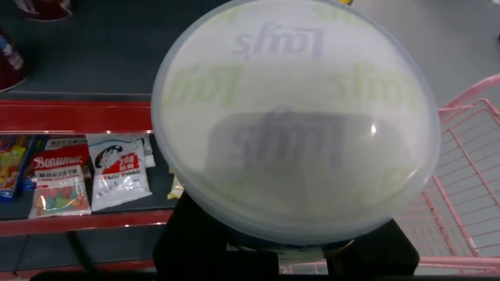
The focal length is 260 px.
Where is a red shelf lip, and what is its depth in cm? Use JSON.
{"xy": [28, 116], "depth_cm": 27.9}
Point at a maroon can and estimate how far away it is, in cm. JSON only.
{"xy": [12, 67], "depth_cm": 26.6}
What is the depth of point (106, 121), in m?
0.299
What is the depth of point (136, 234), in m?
0.957
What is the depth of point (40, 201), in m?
0.595
